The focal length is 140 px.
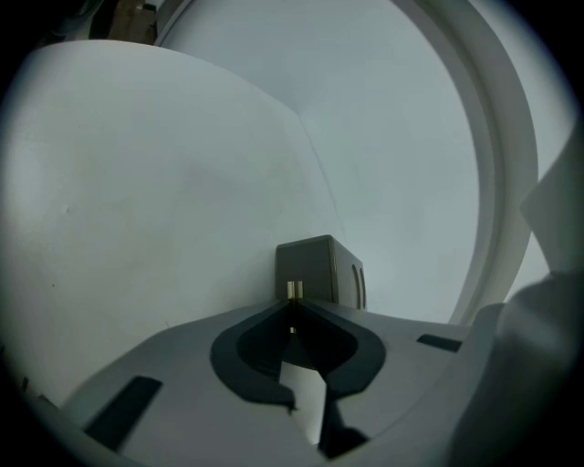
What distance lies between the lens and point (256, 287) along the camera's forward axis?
5.07 inches

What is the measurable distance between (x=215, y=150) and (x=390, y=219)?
20.45 inches

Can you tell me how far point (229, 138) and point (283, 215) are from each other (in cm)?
12.0

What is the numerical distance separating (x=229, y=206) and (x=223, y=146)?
6.7cm

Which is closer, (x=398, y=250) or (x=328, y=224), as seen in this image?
(x=328, y=224)

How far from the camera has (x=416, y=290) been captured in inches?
19.48

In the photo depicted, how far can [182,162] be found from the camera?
84 mm

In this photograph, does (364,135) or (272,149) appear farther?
(364,135)

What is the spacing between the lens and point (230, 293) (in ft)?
0.343

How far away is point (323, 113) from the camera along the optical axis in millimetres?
345

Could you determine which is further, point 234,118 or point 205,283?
point 234,118

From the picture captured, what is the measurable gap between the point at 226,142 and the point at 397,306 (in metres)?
0.922

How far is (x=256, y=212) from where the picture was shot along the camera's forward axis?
0.150m

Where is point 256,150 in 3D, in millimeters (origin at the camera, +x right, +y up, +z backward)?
(-49, 112, -167)

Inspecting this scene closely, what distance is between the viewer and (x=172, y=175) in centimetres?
7.8

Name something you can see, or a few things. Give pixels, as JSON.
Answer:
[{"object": "small brass drawer knob", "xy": [292, 290]}]

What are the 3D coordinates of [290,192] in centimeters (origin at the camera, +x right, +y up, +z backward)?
(-0.4, 6.7, -22.4)

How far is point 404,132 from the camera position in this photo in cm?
28.4
